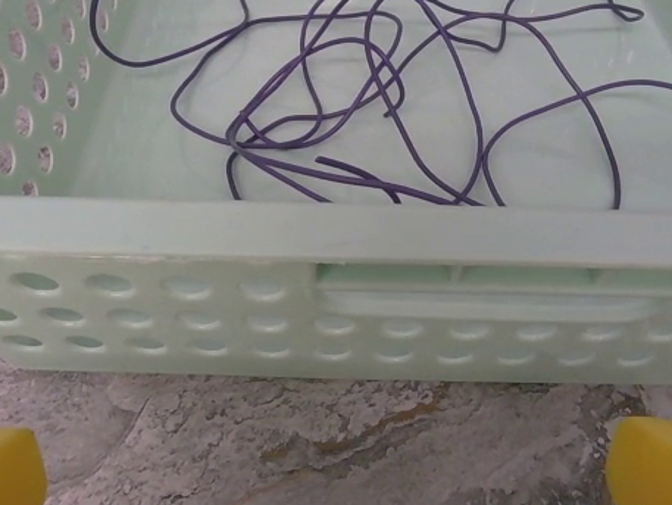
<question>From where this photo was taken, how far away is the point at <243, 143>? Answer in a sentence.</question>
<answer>Looking through the camera, the point at <243, 143> is about 20.3 cm away.</answer>
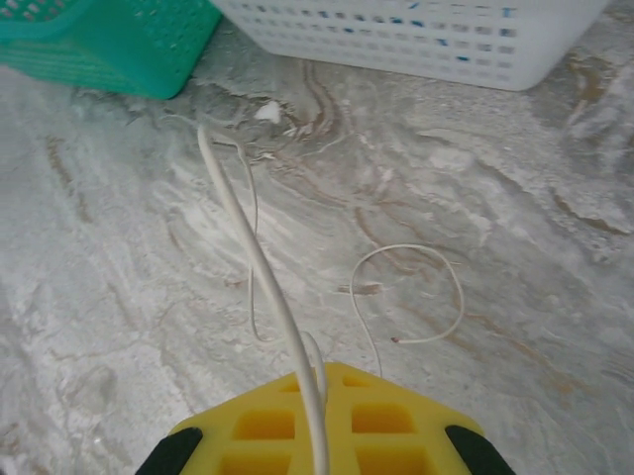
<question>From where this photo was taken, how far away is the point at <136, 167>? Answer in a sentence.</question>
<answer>Looking through the camera, the point at <136, 167> is about 30.4 cm away.</answer>
